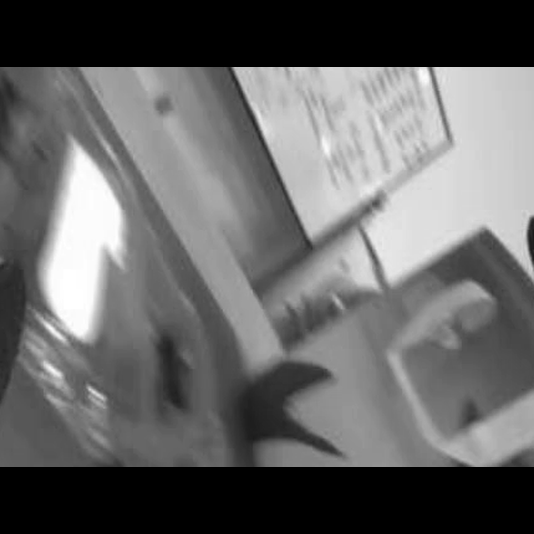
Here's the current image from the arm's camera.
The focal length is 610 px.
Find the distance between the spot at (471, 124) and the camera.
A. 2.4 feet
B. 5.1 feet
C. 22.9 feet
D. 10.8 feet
D.
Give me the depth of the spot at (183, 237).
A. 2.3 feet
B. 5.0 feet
A.
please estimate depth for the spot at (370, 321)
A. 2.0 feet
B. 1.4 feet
A.
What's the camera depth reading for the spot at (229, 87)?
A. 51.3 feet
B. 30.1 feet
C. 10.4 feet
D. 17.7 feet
C.
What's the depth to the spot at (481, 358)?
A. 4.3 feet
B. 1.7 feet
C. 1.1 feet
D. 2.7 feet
B.
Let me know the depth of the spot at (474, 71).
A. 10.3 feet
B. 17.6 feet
A.
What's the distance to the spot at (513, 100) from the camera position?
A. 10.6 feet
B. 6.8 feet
A.
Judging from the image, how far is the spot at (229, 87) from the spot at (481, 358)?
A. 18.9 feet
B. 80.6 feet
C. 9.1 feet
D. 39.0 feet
C.
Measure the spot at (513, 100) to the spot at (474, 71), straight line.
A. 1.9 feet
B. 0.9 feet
B.
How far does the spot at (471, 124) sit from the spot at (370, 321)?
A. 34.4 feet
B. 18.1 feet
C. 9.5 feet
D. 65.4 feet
C.
